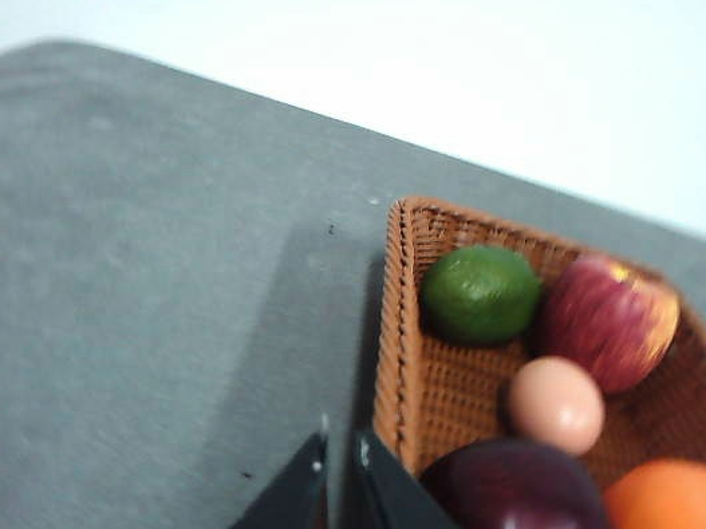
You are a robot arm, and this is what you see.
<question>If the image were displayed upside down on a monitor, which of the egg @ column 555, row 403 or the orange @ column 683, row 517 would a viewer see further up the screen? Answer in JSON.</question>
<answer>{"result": "the orange"}</answer>
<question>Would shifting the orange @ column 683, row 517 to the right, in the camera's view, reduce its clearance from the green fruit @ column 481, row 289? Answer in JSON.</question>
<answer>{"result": "no"}</answer>
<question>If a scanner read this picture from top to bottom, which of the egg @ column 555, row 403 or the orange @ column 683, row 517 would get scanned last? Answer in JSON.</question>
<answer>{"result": "the orange"}</answer>
